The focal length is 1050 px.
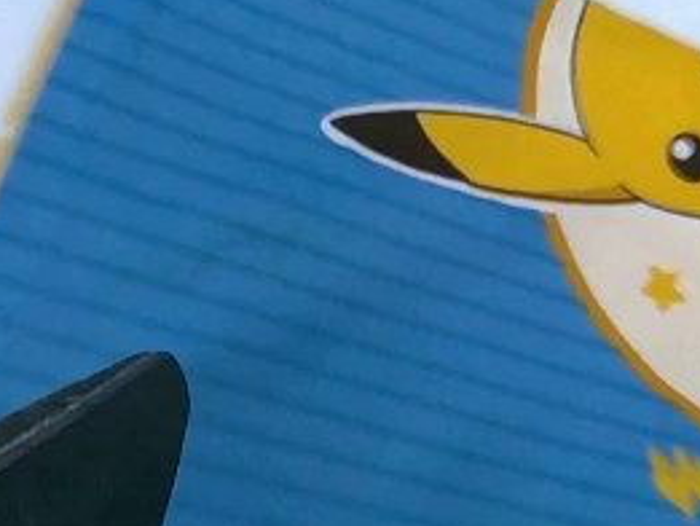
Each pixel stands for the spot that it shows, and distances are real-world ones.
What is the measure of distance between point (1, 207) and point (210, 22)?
0.275 ft

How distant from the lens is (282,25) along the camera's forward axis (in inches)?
13.53

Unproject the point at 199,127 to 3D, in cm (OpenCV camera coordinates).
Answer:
(-4.4, -4.1, 33.2)

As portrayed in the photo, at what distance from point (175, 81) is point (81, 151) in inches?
1.38

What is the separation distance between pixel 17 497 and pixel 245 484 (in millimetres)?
208

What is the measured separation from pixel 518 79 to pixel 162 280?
13.7 cm

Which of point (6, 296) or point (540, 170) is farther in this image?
point (540, 170)

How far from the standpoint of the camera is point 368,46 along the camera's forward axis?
34.9cm

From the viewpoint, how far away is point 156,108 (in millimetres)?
329

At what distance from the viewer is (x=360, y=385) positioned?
1.070ft

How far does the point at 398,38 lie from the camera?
35.2 cm

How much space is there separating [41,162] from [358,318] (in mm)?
102

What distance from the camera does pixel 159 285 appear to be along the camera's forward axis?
0.319 m

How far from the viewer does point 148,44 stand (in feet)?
1.088

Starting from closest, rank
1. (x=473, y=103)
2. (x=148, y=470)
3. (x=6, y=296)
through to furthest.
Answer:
(x=148, y=470), (x=6, y=296), (x=473, y=103)

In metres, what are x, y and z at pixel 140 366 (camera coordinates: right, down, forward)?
(-0.027, 0.014, 0.144)

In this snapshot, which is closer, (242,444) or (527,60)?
(242,444)

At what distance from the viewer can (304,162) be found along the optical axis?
1.106ft

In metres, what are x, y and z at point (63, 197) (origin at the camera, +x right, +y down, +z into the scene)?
(-0.080, -0.019, 0.318)

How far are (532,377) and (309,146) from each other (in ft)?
0.337

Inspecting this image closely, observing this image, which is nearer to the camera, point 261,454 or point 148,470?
point 148,470

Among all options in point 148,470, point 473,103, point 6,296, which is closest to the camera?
point 148,470

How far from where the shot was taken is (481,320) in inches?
13.30
